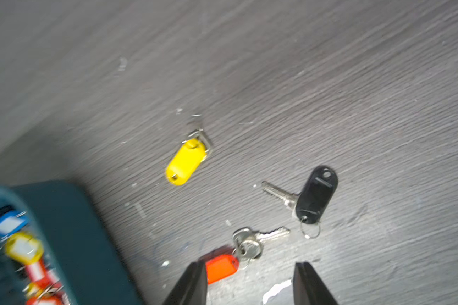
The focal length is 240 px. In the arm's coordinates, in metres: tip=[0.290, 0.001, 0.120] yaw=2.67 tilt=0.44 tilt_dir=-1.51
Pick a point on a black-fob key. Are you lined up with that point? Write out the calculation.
Black-fob key: at (314, 196)
Spot straight below the gripper: (290, 186)
Error right in the picture ≈ 0.021 m
Error up in the picture ≈ -0.006 m
Picture right, in the arm's axes = (cos(yaw), sin(yaw)) = (cos(2.67), sin(2.67)) = (-0.891, 0.454)
Picture up, in the arm's axes = (-sin(yaw), cos(yaw)) = (-0.454, -0.891)
Move = error right · picture right + error up · picture up = 0.021 · (-0.891, 0.454) + (-0.006) · (-0.454, -0.891) = (-0.016, 0.015) m
New position = tip + move = (0.290, 0.001) + (-0.016, 0.015) = (0.274, 0.016) m
Length of the move = √((-0.016)² + 0.015²) = 0.022 m
Lined up (within 0.02 m)? 0.022 ≥ 0.02, so no
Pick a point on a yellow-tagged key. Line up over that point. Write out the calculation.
Yellow-tagged key: at (196, 148)
Spot straight below the gripper: (290, 186)
Error right in the picture ≈ -0.086 m
Error up in the picture ≈ 0.029 m
Picture right, in the arm's axes = (cos(yaw), sin(yaw)) = (cos(2.67), sin(2.67)) = (-0.891, 0.454)
Picture up, in the arm's axes = (-sin(yaw), cos(yaw)) = (-0.454, -0.891)
Move = error right · picture right + error up · picture up = -0.086 · (-0.891, 0.454) + 0.029 · (-0.454, -0.891) = (0.063, -0.065) m
New position = tip + move = (0.290, 0.001) + (0.063, -0.065) = (0.353, -0.064) m
Length of the move = √(0.063² + (-0.065)²) = 0.091 m
Lined up before the move (within 0.02 m)? 0.091 ≥ 0.02, so no
